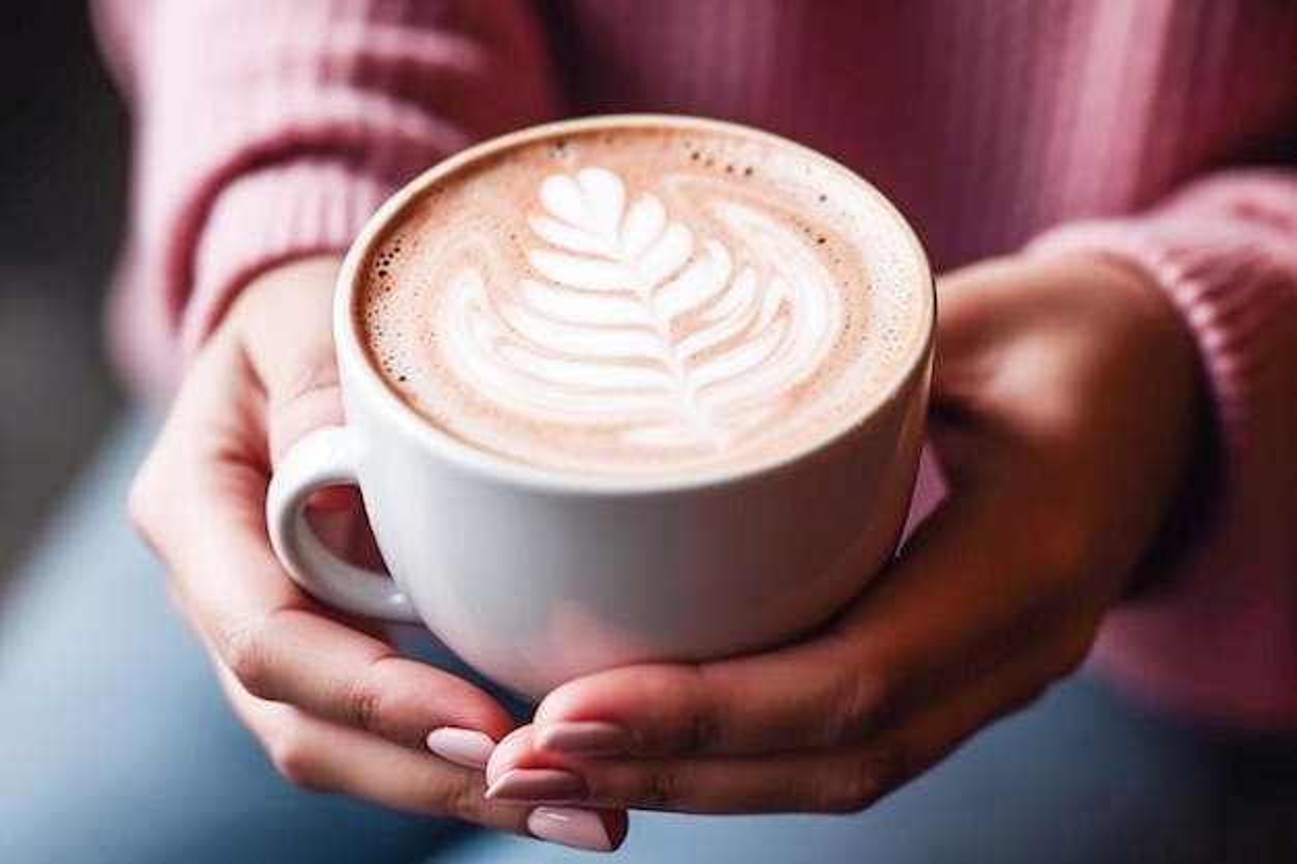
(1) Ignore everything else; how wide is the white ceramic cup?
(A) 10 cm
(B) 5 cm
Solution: A
